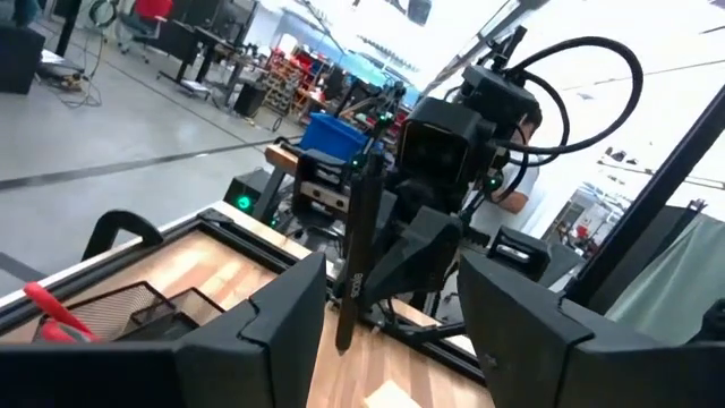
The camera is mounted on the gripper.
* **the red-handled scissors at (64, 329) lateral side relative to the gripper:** left
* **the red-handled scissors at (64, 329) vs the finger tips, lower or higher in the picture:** lower
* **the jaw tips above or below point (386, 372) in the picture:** above
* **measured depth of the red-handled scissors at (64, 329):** 11 in
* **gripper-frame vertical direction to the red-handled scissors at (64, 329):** down
